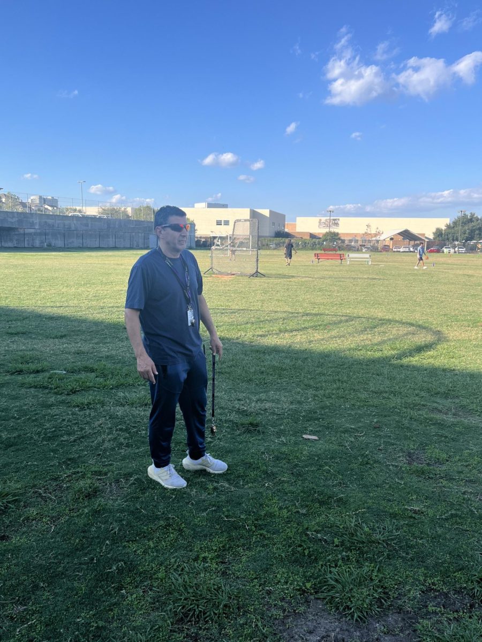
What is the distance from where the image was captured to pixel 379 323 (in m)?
10.0

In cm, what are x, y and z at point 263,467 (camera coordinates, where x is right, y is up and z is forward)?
(18, -118, 371)

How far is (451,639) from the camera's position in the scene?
213 cm

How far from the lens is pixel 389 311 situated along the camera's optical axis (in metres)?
11.7

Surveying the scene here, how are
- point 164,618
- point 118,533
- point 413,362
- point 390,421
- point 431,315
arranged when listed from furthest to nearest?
point 431,315 → point 413,362 → point 390,421 → point 118,533 → point 164,618

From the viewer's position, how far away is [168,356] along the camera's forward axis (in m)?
3.20

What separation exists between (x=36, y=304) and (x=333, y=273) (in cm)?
1658

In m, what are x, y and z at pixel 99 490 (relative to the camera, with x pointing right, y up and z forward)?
(-1.02, -1.23, 3.35)

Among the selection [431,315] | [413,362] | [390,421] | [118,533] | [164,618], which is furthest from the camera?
[431,315]

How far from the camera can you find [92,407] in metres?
4.95

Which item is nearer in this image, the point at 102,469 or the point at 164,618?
the point at 164,618

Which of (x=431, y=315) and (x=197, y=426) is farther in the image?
(x=431, y=315)

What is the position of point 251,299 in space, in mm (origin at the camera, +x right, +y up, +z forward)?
(302, 612, 13344)

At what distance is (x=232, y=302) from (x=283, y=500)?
9.64 m

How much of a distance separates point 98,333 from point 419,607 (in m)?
7.30

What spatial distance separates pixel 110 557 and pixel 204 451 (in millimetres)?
1124

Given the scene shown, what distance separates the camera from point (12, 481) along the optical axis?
3.38 m

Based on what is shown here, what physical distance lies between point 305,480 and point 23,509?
6.55 ft

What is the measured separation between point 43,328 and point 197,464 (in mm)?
6402

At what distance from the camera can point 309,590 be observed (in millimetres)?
2422

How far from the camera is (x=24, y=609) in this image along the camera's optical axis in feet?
7.33

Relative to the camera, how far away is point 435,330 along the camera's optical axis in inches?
373

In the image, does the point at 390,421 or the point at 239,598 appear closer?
the point at 239,598
